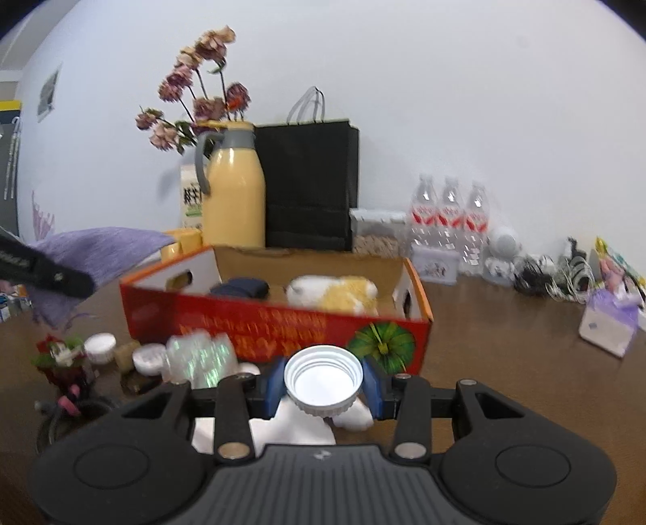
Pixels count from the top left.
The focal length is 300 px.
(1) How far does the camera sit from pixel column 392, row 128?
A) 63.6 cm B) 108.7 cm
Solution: A) 63.6 cm
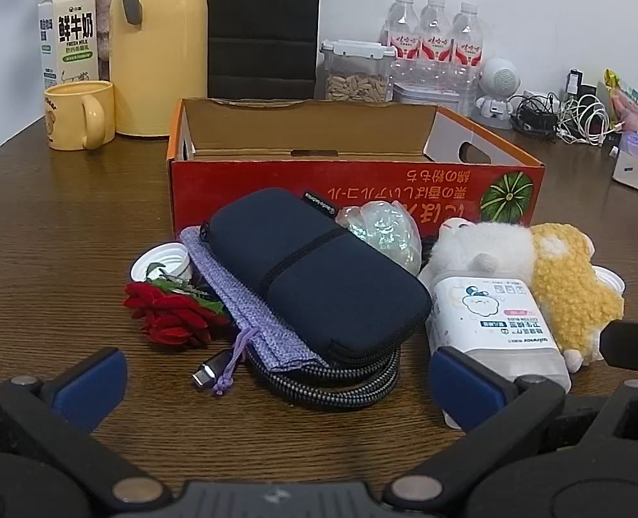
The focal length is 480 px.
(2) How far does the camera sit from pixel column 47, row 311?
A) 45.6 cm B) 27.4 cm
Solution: B) 27.4 cm
